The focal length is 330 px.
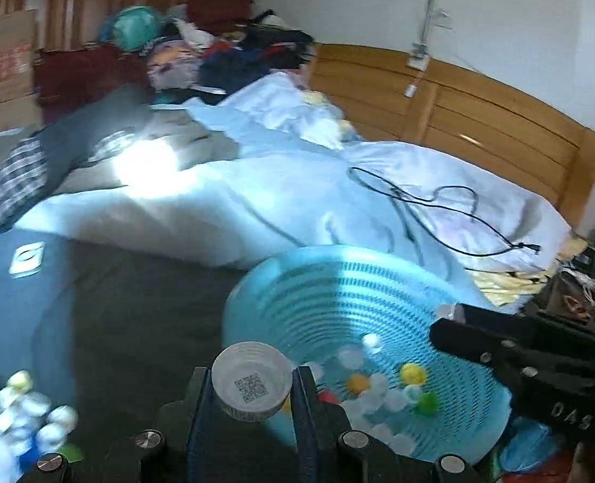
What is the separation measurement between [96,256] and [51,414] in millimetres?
348

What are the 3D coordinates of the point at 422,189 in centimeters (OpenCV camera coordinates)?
(33.9, -14.8, 84.0)

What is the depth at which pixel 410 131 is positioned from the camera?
1250mm

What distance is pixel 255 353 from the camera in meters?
0.112

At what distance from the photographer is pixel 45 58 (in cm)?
107.0

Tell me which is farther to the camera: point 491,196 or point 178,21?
point 178,21

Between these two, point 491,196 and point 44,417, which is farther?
point 491,196

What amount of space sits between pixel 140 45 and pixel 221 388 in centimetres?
188.3

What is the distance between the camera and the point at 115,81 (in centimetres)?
125.7

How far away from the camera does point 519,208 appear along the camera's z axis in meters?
0.754

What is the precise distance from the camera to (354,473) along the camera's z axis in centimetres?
6.5

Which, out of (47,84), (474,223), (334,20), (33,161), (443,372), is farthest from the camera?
(334,20)

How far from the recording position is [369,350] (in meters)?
0.454

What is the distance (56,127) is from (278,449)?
0.896 metres

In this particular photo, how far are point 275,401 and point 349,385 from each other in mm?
323

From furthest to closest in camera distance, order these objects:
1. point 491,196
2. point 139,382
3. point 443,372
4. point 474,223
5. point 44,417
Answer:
point 491,196 > point 474,223 > point 443,372 > point 139,382 > point 44,417

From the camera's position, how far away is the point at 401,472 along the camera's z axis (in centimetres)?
6.3

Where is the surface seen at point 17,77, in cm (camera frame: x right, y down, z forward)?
(-122.0, -85.6, 97.3)

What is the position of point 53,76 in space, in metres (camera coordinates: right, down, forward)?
(-1.063, -0.840, 1.079)

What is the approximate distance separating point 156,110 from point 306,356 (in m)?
0.908

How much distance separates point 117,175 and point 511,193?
1.039 metres

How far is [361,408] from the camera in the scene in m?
0.357

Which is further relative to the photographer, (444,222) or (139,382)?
(444,222)
